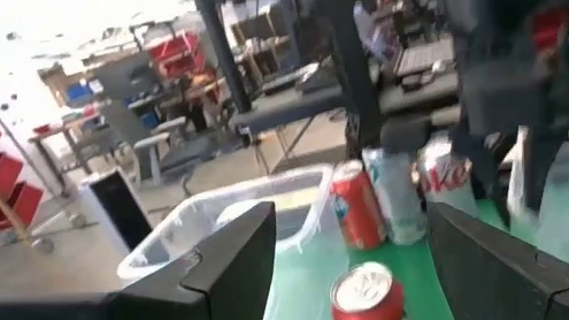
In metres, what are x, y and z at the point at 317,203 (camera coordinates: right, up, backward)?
(0.040, -0.050, -0.431)

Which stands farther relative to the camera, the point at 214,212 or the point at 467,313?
the point at 214,212

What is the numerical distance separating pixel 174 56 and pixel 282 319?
4.798 meters

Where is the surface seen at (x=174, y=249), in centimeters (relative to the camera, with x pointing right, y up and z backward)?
(-15.8, -12.9, -55.9)

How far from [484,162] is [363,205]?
274 mm

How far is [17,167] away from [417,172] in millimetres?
4009

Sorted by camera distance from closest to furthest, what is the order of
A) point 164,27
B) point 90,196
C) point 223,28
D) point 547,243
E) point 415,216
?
point 547,243, point 415,216, point 223,28, point 90,196, point 164,27

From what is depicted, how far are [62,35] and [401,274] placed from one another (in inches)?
215.11

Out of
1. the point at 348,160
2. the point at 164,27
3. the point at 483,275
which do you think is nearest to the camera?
the point at 483,275

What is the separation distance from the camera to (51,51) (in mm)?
4874

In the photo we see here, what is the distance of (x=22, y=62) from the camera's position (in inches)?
191.83

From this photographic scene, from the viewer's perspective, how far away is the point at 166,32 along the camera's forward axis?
15.808ft

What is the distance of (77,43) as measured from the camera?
191.43 inches

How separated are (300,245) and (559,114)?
255 mm

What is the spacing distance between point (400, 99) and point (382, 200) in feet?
1.790

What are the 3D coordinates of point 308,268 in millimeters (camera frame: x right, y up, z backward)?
(28, -118, -408)

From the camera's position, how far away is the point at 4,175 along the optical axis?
3.418 metres

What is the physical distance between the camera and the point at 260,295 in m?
0.089

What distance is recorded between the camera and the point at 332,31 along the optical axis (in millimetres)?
505

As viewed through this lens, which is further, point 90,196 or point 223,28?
point 90,196

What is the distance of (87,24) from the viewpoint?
4.779m

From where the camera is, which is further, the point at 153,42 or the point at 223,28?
the point at 153,42

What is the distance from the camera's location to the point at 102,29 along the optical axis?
4.816 metres
